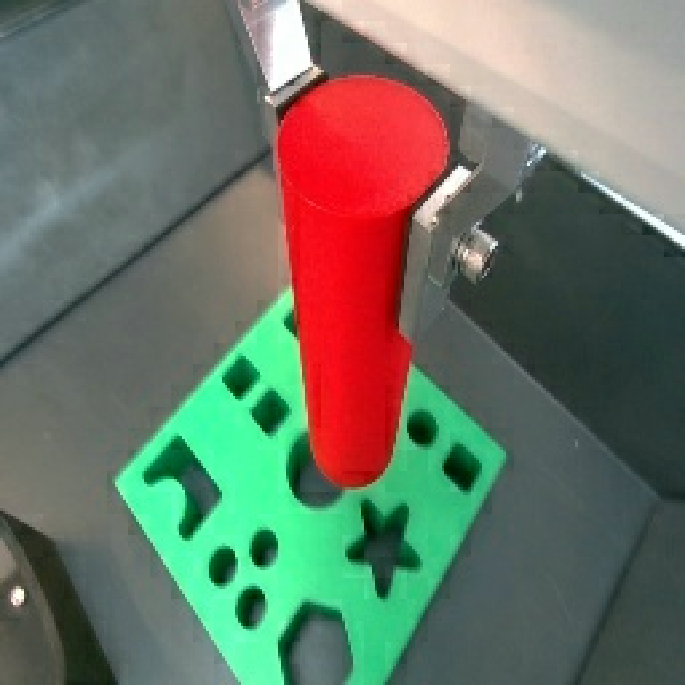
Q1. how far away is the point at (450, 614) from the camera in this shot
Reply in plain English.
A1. That's 34.1 centimeters.

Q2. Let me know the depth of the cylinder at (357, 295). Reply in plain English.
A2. 12.9 centimeters.

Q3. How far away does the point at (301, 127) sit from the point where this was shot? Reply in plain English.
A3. Maybe 12.5 centimeters.

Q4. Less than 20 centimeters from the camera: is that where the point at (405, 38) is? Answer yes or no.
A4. yes

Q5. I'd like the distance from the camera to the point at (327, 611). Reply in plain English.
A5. The point at (327, 611) sits about 31.2 centimeters away.

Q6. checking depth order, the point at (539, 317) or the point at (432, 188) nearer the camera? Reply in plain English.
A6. The point at (432, 188) is closer.

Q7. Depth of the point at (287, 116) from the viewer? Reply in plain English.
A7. Roughly 12.7 centimeters from the viewpoint.

